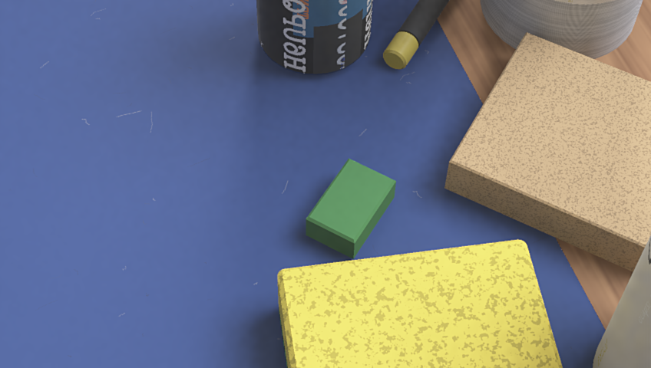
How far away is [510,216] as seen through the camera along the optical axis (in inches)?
19.46

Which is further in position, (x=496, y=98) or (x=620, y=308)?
(x=496, y=98)

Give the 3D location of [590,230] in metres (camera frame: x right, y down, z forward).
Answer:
(0.108, 0.019, 0.473)

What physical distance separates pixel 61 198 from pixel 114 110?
0.052 metres

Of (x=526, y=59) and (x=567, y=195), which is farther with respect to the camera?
(x=526, y=59)

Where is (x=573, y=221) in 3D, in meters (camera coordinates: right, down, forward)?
(0.102, 0.016, 0.475)

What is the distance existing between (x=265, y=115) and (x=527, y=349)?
169mm

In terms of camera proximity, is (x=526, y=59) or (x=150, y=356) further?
(x=526, y=59)

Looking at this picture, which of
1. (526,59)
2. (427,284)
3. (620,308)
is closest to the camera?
(620,308)

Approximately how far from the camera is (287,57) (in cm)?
52.8

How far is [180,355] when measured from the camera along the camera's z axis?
45.8 centimetres

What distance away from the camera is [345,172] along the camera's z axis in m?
0.490

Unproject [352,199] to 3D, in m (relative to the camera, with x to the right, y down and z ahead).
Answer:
(0.011, 0.007, 0.482)

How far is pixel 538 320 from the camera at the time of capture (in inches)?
17.07

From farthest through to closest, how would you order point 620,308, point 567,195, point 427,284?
1. point 567,195
2. point 427,284
3. point 620,308

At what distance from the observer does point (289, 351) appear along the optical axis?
427 millimetres

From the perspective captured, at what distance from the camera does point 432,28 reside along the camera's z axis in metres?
0.556

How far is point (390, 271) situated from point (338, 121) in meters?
0.103

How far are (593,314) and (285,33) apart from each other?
18.0 cm

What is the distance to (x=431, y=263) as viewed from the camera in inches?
17.58

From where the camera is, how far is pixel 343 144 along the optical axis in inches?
20.33

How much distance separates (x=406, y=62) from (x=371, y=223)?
91mm

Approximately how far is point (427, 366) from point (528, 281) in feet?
0.177
